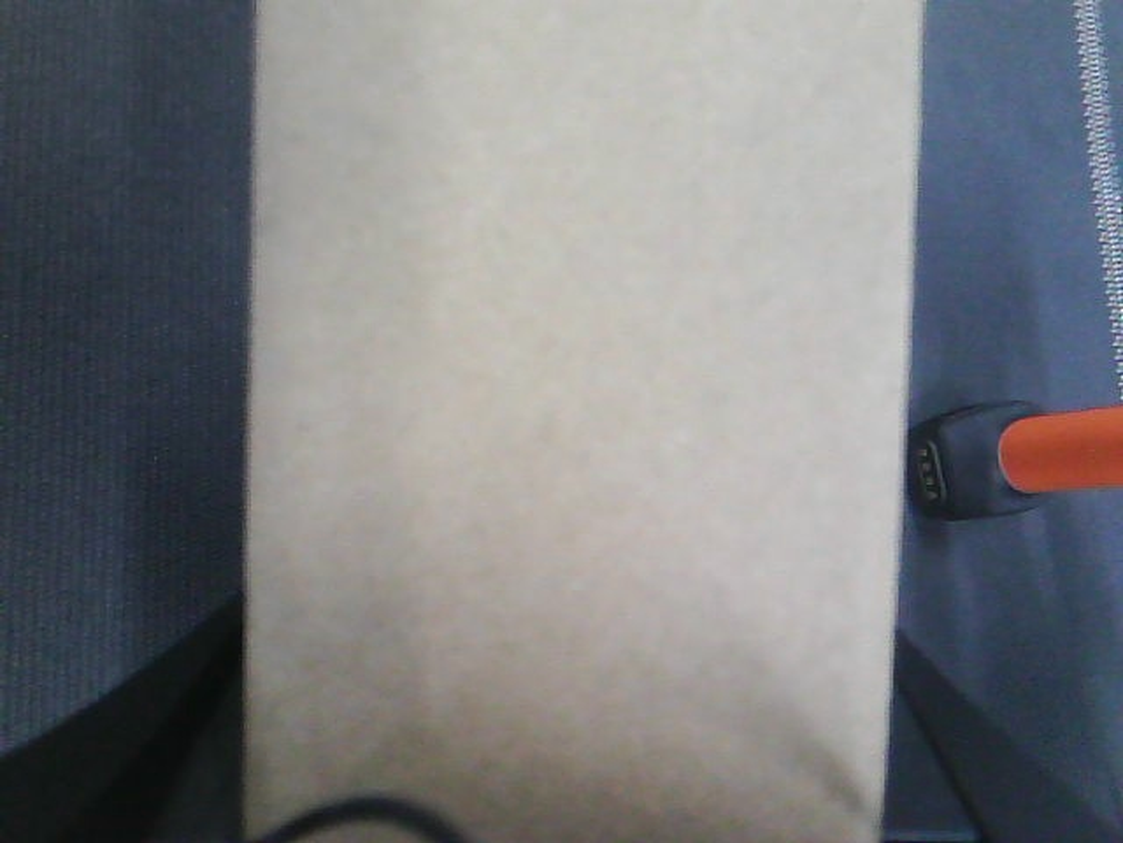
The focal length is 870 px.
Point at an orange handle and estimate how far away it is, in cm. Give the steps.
Position in the image: (1055, 452)
Edges: (1059, 414), (1065, 489)
Size in the image = √((1065 - 1059)² + (489 - 414)²) = 75 px
True size ≈ 2.8 cm
Distance from the camera = focal length × true size / size in the image = 870 × 2.8 / 75 = 32.5 cm
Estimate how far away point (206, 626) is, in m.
0.090
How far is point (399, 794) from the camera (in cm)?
7.1
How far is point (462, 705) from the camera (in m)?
0.072
